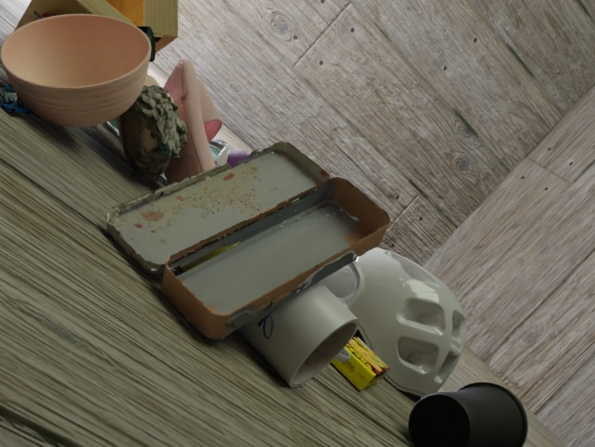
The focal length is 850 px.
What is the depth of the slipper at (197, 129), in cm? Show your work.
Edges: (186, 59), (189, 177)
Actual size parallel to the image plane: about 14.6 cm
Size in the image = sqrt((189 - 186)^2 + (177 - 59)^2) = 118 px
Depth = focal length * actual size / size in the image = 850 * 14.6 / 118 = 105.2 cm
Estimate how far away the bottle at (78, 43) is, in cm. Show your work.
Edges: (8, 37), (156, 50)
Actual size parallel to the image plane: about 16.7 cm
Size in the image = sqrt((156 - 8)^2 + (50 - 37)^2) = 149 px
Depth = focal length * actual size / size in the image = 850 * 16.7 / 149 = 95.3 cm
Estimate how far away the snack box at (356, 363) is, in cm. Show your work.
Edges: (343, 347), (377, 381)
Actual size parallel to the image plane: about 5.8 cm
Size in the image = sqrt((377 - 343)^2 + (381 - 347)^2) = 48 px
Depth = focal length * actual size / size in the image = 850 * 5.8 / 48 = 102.7 cm
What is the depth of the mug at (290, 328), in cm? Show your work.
Edges: (265, 360), (344, 302)
Actual size parallel to the image plane: about 8.7 cm
Size in the image = sqrt((344 - 265)^2 + (360 - 302)^2) = 98 px
Depth = focal length * actual size / size in the image = 850 * 8.7 / 98 = 75.5 cm
